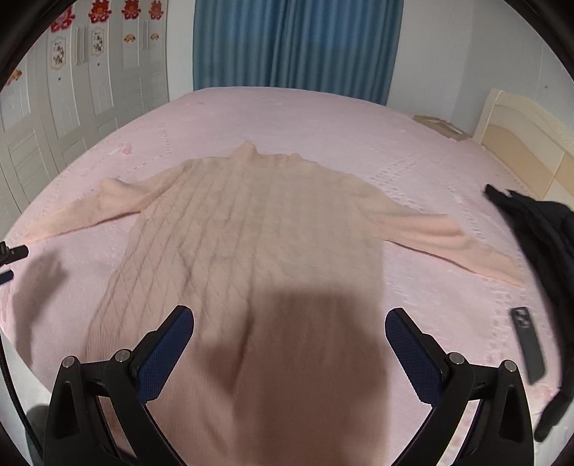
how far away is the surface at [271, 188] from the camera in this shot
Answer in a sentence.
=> The depth at the surface at [271, 188] is 38.4 centimeters.
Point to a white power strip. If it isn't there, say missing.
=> missing
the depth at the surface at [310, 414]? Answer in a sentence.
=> The depth at the surface at [310, 414] is 14.7 centimeters.
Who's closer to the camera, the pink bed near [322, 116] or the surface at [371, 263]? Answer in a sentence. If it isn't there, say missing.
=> Of the pink bed near [322, 116] and the surface at [371, 263], the camera is closer to the surface at [371, 263].
